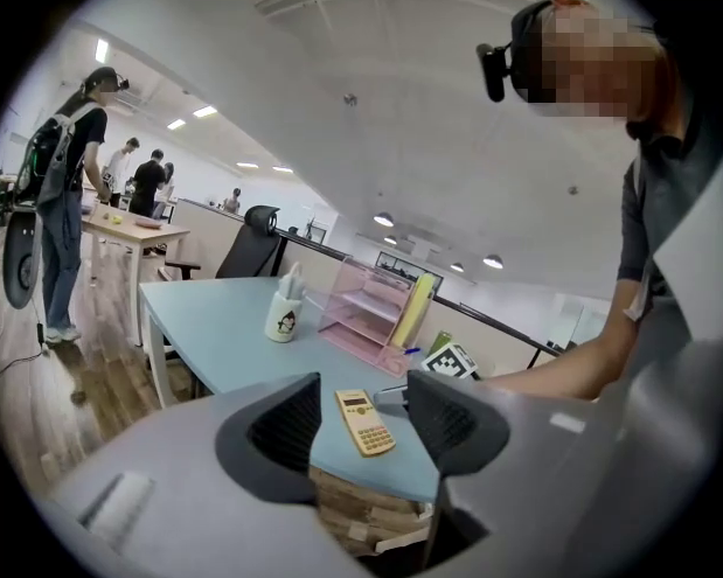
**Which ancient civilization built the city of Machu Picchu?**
The Inca

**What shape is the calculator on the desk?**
It is a rectangle with rounded corners.

**Roughly how far is the calculator at column 365, row 423 from the surface at column 363, row 328 in the actual scene? Measure in centimeters. Reply in plain English.**
My estimate is 31.7 cm.

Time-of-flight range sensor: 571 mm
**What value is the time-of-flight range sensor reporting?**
The time-of-flight range sensor is reporting 571 mm.

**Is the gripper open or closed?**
It is open.

**How far does the calculator at column 365, row 423 lie from the point of view of this shot? Measure in centimeters. Reply in plain English.**
The calculator at column 365, row 423 sits about 29.0 cm away.

**Tell me how far into the scene the surface at column 396, row 425 sits, measured from the camera. Measure in centimeters. Reply in plain English.**
The surface at column 396, row 425 sits about 32.0 cm away.

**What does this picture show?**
A fisheye view from a gripper shows a light blue desk with a calculator, a white cup and a pink desk organizer, with people standing around a bright office-like room.

**How far does the surface at column 207, row 385 sit from the surface at column 333, row 450? Measure in centimeters. Reply in plain English.**
It comes to 24.9 cm.

